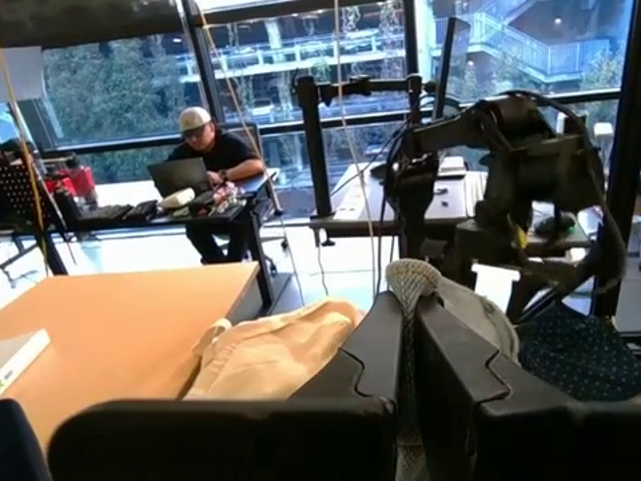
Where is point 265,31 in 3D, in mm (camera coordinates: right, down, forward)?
(-391, -1504, 3166)

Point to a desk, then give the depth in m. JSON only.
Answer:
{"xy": [250, 189], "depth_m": 2.457}

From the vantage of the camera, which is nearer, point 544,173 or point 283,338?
point 544,173

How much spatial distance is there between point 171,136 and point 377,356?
368.7cm

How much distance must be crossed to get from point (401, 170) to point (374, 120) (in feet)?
8.200

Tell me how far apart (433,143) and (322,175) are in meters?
0.608

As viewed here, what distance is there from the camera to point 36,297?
1429 millimetres

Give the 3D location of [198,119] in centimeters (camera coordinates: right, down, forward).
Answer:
(-71.0, -71.1, 262.9)

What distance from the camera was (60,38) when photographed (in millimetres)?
3312

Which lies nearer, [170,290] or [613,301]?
[613,301]

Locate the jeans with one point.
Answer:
[410, 283]

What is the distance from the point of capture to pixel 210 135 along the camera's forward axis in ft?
8.768

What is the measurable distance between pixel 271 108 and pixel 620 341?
305.3cm

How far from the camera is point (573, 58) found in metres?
2.852

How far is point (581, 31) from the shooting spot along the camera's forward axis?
9.128 ft

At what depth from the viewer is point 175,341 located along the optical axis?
1098 millimetres

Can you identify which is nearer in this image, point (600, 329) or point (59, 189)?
point (600, 329)

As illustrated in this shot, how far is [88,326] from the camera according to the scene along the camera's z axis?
4.002 feet

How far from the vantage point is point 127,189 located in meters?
2.682
